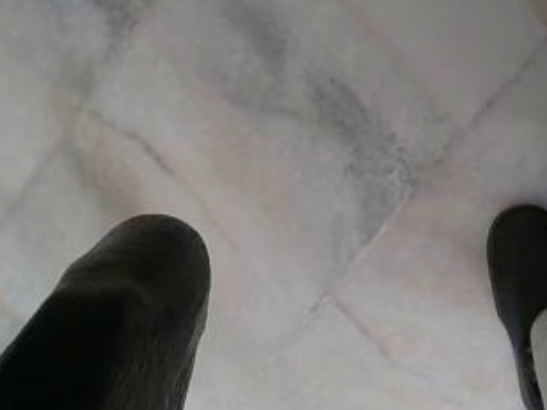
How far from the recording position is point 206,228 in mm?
635

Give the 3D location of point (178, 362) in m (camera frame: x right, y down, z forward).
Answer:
(-0.012, 0.020, 0.094)

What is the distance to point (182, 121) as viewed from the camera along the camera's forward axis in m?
0.631

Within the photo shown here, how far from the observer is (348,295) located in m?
0.610

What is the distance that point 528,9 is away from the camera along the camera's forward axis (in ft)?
1.821

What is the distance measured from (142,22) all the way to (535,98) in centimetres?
33.1

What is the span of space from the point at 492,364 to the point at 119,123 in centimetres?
37.6

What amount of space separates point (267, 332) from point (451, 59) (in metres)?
0.278

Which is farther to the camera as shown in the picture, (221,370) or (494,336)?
(221,370)

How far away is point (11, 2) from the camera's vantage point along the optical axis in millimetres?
655

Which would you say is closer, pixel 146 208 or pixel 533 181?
pixel 533 181

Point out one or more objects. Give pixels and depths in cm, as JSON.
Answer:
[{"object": "floor", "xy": [261, 57], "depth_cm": 61.0}]

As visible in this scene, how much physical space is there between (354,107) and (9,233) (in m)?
0.322

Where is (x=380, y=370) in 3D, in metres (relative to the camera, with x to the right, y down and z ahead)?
(0.092, 0.141, 0.609)

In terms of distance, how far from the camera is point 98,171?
0.652 meters

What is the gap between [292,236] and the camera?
61.8cm

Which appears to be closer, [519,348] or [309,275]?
[519,348]

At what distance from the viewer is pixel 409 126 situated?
23.08 inches
